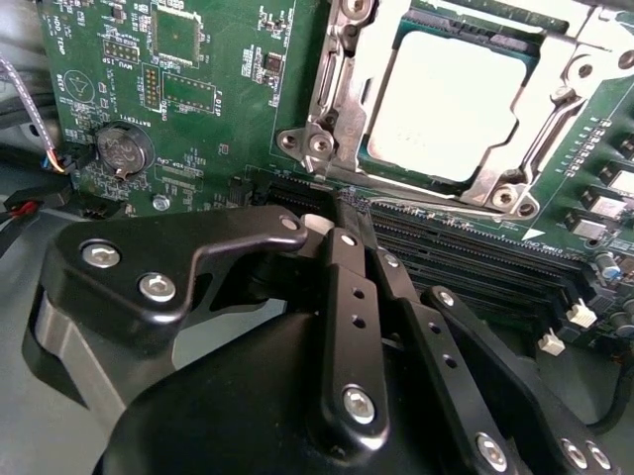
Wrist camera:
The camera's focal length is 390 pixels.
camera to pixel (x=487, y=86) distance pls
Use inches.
4.7 inches

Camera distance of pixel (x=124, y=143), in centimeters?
15.6 centimeters

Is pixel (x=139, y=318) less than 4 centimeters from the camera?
Nope

